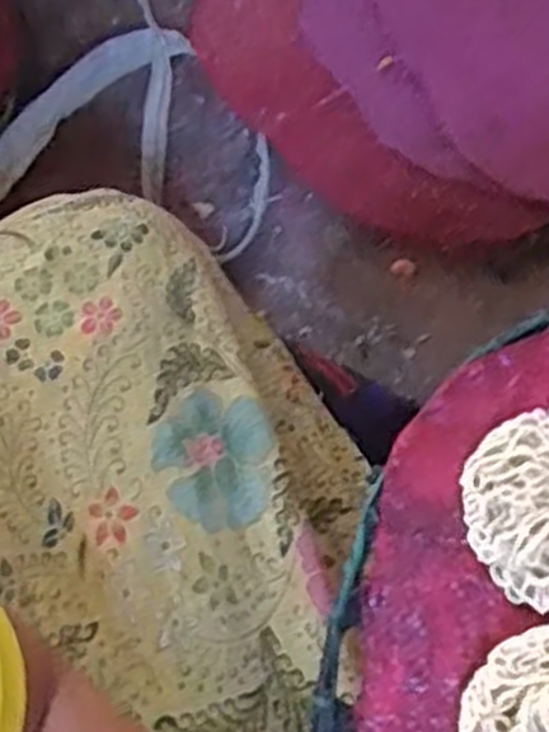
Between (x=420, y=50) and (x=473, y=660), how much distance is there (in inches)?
18.18

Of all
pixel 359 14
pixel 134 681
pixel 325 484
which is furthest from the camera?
pixel 359 14

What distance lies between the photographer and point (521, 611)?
0.38 metres

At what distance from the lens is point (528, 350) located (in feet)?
1.34

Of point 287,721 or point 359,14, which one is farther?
point 359,14

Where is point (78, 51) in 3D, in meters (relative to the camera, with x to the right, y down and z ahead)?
(-0.139, -0.223, 0.672)

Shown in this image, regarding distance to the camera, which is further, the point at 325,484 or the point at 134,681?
the point at 325,484

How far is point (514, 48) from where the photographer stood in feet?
2.25

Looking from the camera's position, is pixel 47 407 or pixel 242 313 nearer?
pixel 47 407

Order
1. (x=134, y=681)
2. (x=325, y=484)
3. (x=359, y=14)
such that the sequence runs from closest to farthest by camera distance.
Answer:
1. (x=134, y=681)
2. (x=325, y=484)
3. (x=359, y=14)

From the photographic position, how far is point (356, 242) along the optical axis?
660 mm

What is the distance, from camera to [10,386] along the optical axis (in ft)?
1.51

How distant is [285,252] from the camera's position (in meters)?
0.66

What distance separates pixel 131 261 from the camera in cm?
50.4

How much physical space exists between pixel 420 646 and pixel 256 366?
206 millimetres

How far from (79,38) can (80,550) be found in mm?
396

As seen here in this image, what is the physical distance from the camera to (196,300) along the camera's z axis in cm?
50.7

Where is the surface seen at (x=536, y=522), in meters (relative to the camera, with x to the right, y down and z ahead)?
(0.099, 0.058, 0.378)

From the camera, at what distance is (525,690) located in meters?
0.36

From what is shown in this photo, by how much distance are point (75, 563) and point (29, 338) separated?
4.23 inches

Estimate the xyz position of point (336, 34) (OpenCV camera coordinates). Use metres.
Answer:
(0.045, -0.240, 0.687)

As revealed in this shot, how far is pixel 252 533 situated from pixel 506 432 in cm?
13.3
